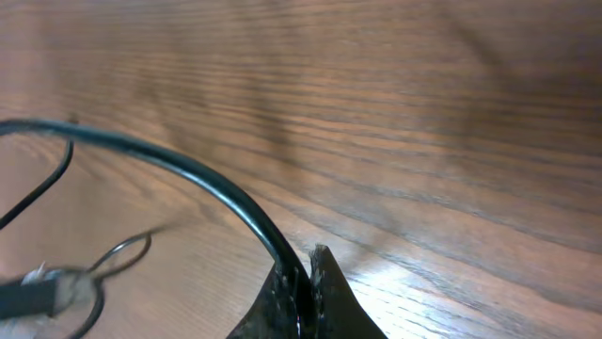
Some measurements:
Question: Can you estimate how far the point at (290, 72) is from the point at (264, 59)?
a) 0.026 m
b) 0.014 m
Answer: a

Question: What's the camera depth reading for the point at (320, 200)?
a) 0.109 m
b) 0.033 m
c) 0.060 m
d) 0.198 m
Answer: d

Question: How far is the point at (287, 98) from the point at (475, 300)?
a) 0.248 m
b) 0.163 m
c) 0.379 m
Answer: b

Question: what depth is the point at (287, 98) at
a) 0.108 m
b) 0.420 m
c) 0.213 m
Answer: c

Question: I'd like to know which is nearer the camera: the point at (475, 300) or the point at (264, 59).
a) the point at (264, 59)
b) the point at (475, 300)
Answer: b

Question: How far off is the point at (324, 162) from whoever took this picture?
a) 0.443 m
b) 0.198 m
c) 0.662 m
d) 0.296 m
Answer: b

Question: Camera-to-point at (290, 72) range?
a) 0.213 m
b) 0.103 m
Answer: a

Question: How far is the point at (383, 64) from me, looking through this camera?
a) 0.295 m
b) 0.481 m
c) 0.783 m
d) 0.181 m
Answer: d

